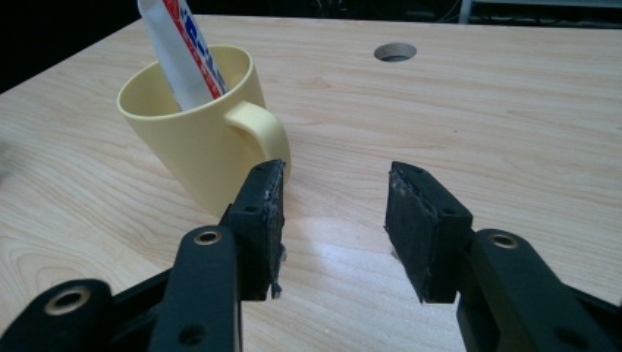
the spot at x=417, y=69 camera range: 35 centimeters
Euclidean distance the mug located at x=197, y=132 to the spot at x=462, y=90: 26 centimeters
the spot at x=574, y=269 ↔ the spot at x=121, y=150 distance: 39 centimeters
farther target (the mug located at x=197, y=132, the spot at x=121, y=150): The spot at x=121, y=150
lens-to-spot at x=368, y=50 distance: 39 centimeters
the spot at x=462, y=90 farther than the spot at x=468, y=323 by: 24 centimeters
